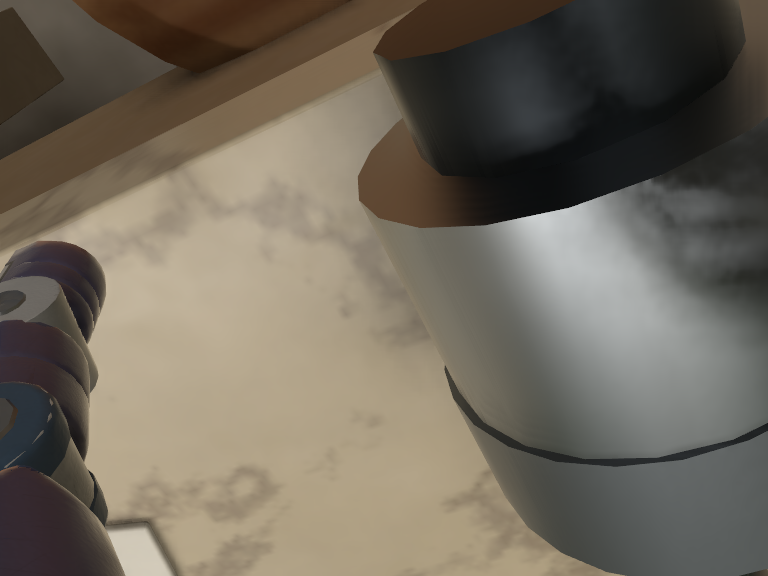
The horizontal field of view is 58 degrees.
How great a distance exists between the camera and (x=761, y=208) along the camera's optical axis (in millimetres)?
109

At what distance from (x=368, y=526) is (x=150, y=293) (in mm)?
143

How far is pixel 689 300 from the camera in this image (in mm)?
115

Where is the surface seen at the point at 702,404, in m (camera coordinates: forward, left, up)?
(0.127, -0.059, -0.021)

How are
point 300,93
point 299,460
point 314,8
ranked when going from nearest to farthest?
point 300,93 < point 299,460 < point 314,8

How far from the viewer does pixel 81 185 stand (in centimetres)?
25.8

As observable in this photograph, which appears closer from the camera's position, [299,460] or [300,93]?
[300,93]

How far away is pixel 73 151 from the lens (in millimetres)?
412

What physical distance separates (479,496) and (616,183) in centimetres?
21.3

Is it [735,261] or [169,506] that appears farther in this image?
[169,506]

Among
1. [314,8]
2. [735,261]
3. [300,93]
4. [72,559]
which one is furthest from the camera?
[314,8]

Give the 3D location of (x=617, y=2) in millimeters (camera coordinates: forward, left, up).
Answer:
(106, -36, 44)

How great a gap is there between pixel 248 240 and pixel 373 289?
4.5cm

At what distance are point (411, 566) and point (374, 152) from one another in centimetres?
22.2

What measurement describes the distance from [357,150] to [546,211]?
0.109 m

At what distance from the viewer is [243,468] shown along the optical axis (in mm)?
285

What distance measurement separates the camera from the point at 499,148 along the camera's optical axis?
12.3 centimetres

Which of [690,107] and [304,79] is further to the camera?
[304,79]

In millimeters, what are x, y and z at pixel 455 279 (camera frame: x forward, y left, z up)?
(128, -13, 2)

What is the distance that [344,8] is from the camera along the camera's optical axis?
37.9cm

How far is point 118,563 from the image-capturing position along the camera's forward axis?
0.243ft

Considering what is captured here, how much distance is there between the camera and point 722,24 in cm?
11.8
